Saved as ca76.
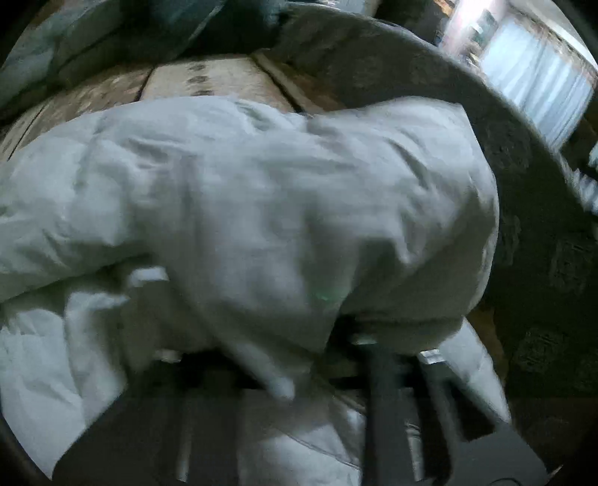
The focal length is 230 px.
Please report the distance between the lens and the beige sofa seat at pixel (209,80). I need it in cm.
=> 39.1 cm.
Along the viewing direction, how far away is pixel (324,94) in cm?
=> 39.5 cm.
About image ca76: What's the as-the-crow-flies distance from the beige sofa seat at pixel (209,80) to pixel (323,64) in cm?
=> 25.5 cm.
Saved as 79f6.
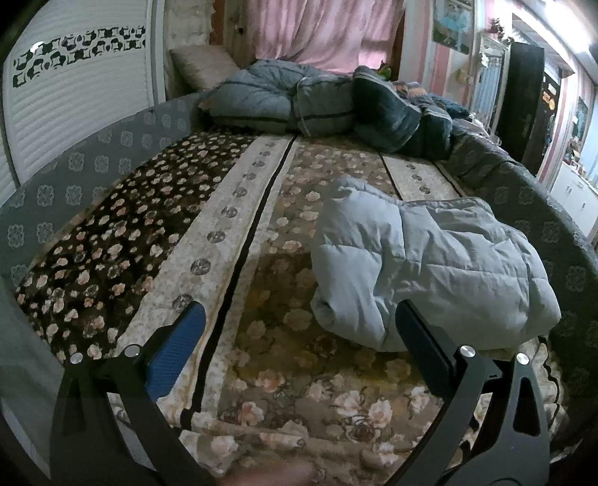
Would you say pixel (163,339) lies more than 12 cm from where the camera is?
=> No.
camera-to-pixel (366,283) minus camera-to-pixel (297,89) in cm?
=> -75.5 cm.
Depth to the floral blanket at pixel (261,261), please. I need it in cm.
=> 46.7 cm.
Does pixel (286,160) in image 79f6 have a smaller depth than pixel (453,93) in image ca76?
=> No.
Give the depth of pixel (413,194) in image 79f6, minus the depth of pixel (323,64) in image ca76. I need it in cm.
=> 30.5 cm.
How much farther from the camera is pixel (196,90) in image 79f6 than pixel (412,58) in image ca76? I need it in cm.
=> 100.6 cm.
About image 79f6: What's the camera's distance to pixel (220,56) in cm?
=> 136.8 cm.
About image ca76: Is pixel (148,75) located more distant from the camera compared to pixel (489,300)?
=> Yes.
